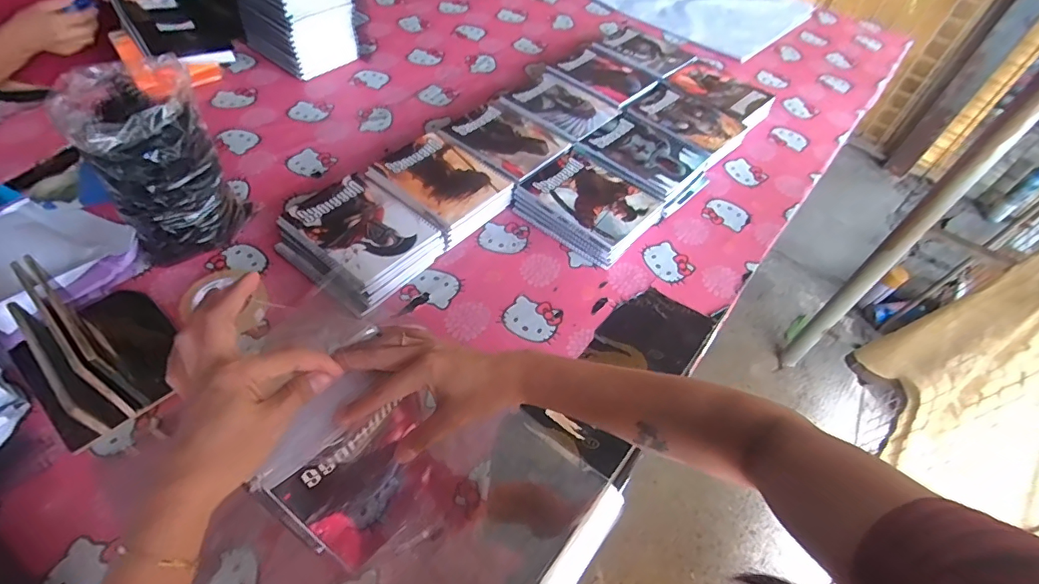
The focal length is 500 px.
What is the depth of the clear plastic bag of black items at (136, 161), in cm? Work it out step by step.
Edge pixels: (99, 63), (193, 257)
Actual size ≈ 29.1 cm
Size in the image = sqrt((193 - 99)^2 + (257 - 63)^2) = 216 px
Distance from the camera = focal length * actual size / size in the image = 500 * 29.1 / 216 = 67.4 cm
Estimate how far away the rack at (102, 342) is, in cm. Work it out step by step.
Edge pixels: (11, 263), (131, 430)
Actual size ≈ 24.0 cm
Size in the image = sqrt((131 - 11)^2 + (430 - 263)^2) = 206 px
Distance from the camera = focal length * actual size / size in the image = 500 * 24.0 / 206 = 58.3 cm
